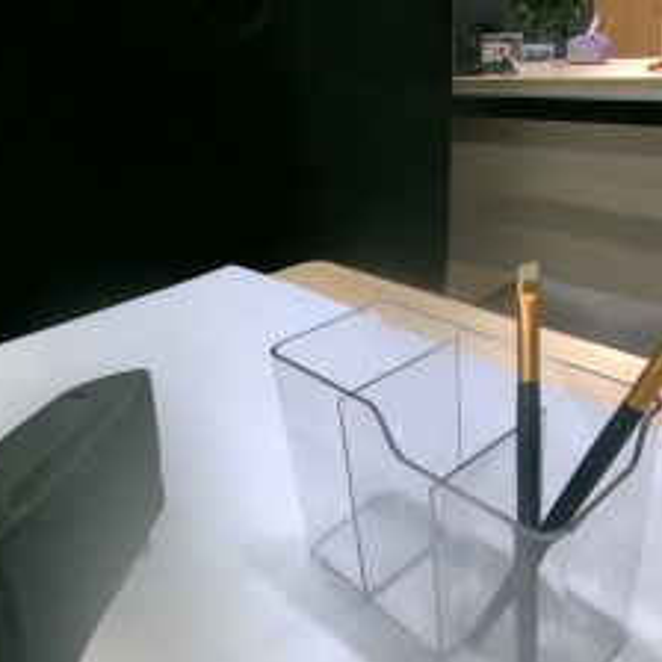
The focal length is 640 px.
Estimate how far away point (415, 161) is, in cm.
135.7
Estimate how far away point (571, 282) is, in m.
1.622
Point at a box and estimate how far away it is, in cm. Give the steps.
Pixel: (394, 379)
Endpoints: (292, 455), (636, 564)
Size in pixels = sqrt((636 - 292)^2 + (564 - 455)^2) = 361 px
Physical size: about 13.2 cm
Depth = focal length * physical size / size in pixels = 640 * 13.2 / 361 = 23.4 cm
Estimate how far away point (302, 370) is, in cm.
22.6
